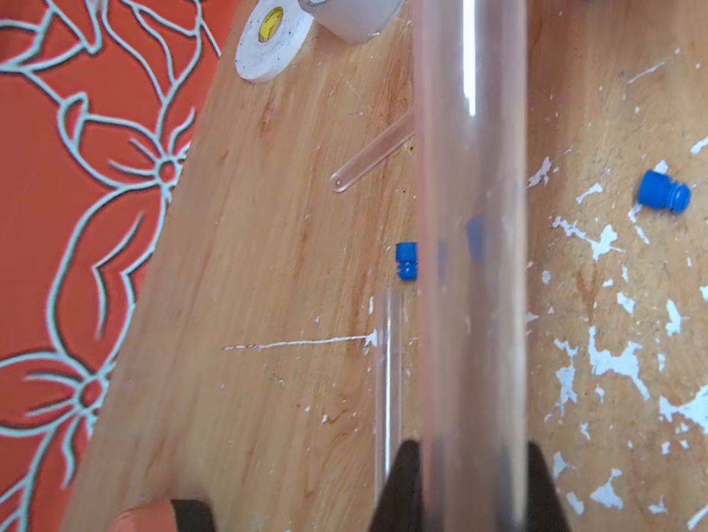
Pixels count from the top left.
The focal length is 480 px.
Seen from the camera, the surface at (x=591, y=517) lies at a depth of 7.9 in.
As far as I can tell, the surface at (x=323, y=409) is 13.4 in from the camera.
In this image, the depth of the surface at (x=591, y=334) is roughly 8.4 in.
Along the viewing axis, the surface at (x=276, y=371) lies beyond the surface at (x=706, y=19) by 7.7 in.
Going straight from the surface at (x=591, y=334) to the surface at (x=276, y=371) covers 9.4 in.
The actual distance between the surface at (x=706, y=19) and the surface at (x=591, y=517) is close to 8.9 in.
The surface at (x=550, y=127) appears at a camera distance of 9.9 in.
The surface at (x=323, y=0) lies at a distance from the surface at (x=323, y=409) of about 11.4 in.
